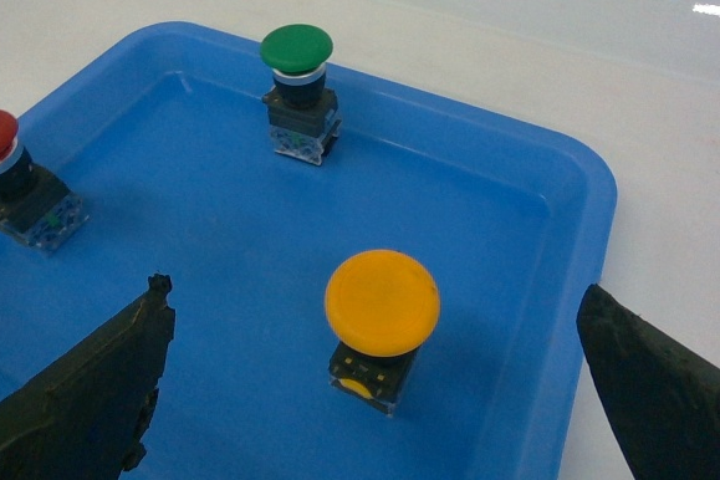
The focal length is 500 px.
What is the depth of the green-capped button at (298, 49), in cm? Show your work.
Actual size ≈ 3.8 cm
Edges: (260, 49), (332, 49)
Size in pixels = 332 - 260 = 72 px
Depth = focal length · actual size / size in pixels = 500 · 3.8 / 72 = 26.4 cm
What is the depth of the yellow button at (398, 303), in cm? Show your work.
Actual size ≈ 3.7 cm
Edges: (325, 303), (439, 303)
Size in pixels = 439 - 325 = 114 px
Depth = focal length · actual size / size in pixels = 500 · 3.7 / 114 = 16.2 cm
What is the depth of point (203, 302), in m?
0.250
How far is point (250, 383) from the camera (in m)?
0.223
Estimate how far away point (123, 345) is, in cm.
8.3
